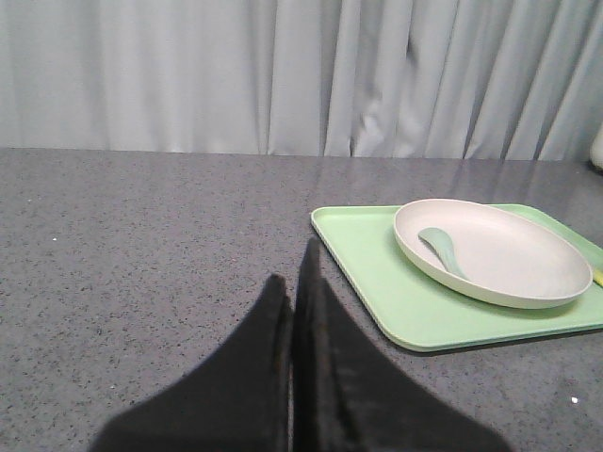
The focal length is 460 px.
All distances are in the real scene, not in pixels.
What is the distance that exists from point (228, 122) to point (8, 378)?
0.527 meters

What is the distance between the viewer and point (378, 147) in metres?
0.884

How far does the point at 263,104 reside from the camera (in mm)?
781

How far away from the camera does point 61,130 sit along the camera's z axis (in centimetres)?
70.4

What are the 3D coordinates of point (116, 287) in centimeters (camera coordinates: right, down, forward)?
(-17.2, 7.7, 43.1)

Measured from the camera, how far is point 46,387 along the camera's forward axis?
1.059 feet

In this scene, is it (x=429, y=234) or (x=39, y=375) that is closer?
(x=39, y=375)

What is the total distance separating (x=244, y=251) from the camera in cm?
51.6

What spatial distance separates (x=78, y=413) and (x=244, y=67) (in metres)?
0.566

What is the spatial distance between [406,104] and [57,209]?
612mm

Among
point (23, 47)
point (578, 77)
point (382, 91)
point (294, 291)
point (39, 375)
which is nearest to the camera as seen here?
point (39, 375)

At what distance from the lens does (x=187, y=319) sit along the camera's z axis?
40.3 centimetres

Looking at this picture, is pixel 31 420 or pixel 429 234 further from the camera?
pixel 429 234

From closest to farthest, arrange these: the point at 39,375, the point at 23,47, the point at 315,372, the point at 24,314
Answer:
the point at 315,372 → the point at 39,375 → the point at 24,314 → the point at 23,47

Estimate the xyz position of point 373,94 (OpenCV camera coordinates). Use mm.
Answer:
(129, -201, 839)

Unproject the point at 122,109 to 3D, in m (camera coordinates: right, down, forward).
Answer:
(-0.278, -0.147, 0.718)

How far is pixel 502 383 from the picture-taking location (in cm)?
38.6

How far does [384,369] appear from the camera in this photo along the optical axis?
0.073m

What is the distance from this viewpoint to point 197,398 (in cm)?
6.1

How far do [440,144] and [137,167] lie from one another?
0.580 m

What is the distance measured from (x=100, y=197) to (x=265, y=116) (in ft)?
1.026

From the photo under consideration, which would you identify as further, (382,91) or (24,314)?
(382,91)

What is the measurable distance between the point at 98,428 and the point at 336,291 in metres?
0.245
